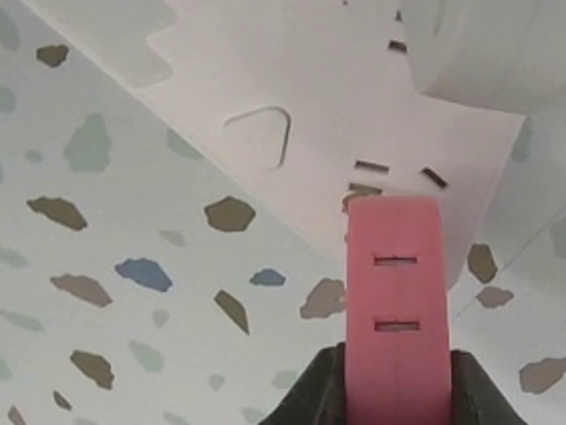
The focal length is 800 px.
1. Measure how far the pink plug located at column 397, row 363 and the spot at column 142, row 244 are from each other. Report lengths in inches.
around 6.0 inches
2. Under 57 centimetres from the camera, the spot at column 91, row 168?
yes
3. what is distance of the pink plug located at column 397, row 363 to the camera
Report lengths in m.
around 0.118 metres
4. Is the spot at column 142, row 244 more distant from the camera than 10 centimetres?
yes
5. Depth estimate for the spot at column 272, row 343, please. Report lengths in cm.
around 26.4 centimetres
